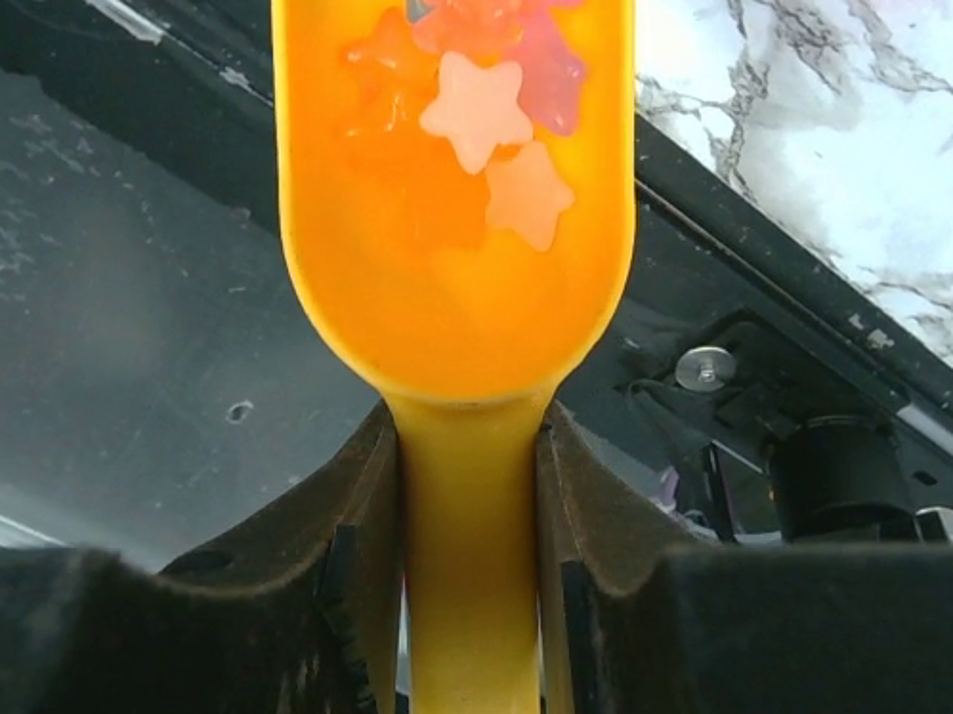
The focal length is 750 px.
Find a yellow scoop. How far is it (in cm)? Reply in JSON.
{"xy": [466, 315], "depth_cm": 13.2}
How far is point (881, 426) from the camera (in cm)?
38.1
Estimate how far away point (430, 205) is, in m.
0.136
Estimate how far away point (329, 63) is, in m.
0.129
